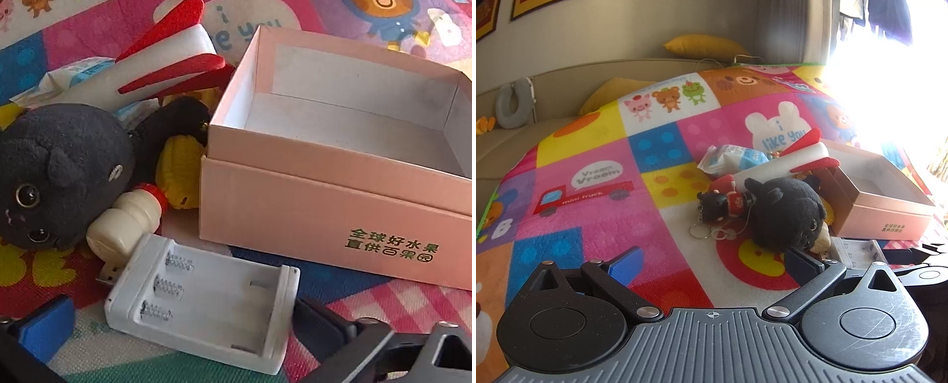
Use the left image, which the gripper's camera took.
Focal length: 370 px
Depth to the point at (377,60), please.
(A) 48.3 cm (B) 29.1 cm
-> B
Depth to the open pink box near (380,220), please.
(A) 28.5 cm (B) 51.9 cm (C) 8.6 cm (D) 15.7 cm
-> D
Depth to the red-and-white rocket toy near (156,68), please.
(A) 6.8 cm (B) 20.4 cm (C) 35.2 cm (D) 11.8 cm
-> B
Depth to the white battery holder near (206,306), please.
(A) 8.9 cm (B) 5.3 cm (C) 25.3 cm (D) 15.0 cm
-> D
